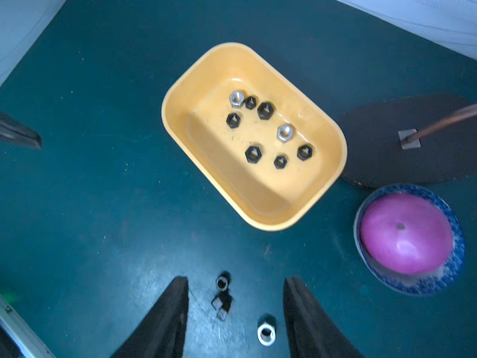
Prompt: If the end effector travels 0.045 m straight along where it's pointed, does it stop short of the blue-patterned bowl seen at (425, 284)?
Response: Yes.

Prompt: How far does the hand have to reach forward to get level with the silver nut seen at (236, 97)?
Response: 30.0 cm.

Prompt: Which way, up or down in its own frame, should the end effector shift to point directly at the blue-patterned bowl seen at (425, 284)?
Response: Down.

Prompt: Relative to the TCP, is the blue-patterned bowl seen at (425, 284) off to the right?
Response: Yes.

